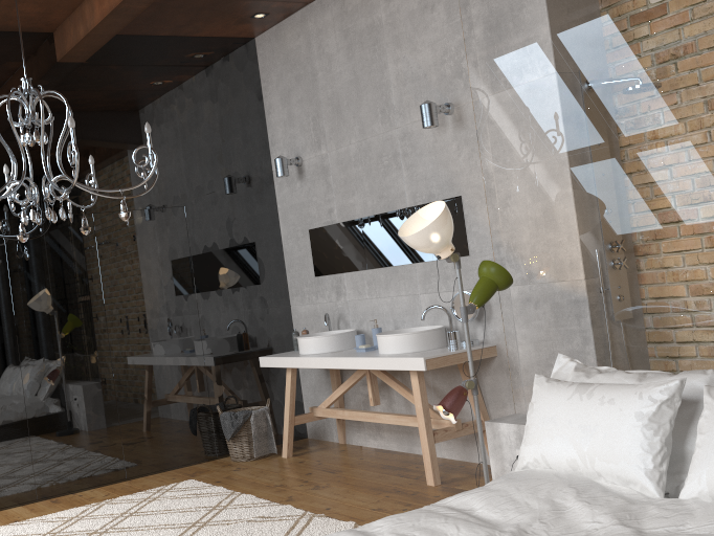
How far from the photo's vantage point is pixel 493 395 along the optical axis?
5.77 metres

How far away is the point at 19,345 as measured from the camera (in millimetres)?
6431

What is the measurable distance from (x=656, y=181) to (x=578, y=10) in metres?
0.85

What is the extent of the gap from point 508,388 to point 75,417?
3.11 meters

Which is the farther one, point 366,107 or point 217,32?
point 217,32

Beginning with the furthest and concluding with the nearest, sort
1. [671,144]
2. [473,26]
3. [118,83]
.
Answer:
[118,83] > [473,26] > [671,144]

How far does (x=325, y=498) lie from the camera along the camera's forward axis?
5.50 m

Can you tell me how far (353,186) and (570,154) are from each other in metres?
2.71

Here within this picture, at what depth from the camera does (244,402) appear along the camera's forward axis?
7388mm

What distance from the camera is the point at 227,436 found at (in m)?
6.93

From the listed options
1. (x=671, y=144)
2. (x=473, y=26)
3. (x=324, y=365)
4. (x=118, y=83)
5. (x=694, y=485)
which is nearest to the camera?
(x=694, y=485)

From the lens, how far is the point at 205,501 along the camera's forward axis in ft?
18.9

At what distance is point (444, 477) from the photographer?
5668 mm

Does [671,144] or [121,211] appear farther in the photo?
[121,211]

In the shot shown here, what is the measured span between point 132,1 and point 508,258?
284 centimetres

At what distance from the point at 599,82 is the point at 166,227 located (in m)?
4.00

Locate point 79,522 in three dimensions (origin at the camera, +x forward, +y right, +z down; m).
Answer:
(5.59, -1.70, 1.56)

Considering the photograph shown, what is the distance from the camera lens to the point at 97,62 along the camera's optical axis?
692 cm

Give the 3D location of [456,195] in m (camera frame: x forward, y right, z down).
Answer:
(5.85, 0.62, -0.46)

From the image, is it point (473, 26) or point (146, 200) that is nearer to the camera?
point (473, 26)

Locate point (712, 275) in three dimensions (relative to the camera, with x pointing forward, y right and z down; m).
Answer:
(3.72, 1.39, 0.03)

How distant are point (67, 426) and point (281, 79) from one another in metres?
3.16

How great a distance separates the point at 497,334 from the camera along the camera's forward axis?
5.68 metres
